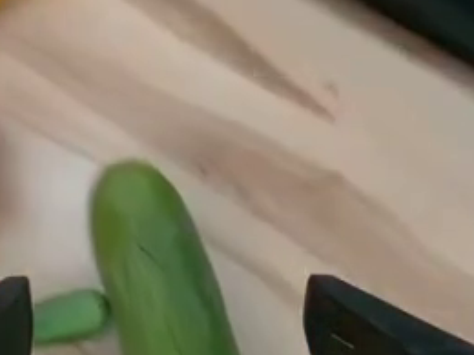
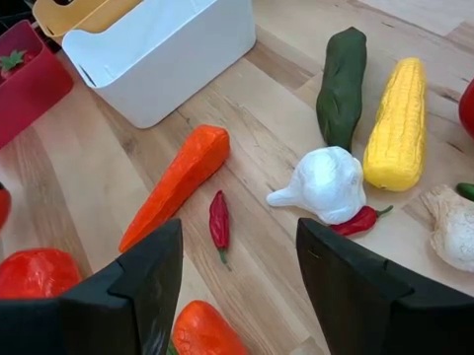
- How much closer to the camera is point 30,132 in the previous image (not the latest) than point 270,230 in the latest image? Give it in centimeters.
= 3.9
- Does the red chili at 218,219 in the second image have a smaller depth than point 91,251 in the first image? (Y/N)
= N
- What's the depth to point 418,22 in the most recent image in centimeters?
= 32.9
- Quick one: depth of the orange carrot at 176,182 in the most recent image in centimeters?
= 28.9
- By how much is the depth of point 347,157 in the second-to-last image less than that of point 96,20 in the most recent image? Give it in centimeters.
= 13.4
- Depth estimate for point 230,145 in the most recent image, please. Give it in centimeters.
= 32.1
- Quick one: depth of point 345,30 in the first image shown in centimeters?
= 25.3
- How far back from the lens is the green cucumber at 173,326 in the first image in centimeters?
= 18.5
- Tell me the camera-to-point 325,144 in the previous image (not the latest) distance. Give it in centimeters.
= 24.1
